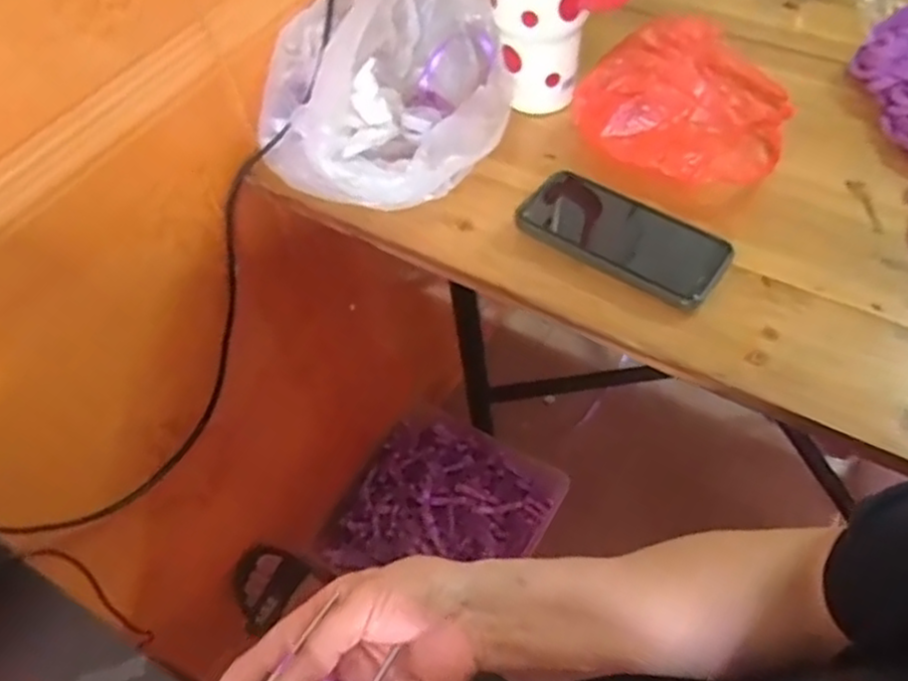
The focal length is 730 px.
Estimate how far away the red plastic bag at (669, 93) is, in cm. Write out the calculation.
Edges: (572, 106), (793, 106)
Physical size ≈ 19.4 cm
Size in the image = 793 - 572 = 221 px
Distance from the camera = focal length × physical size / size in the image = 730 × 19.4 / 221 = 64.1 cm
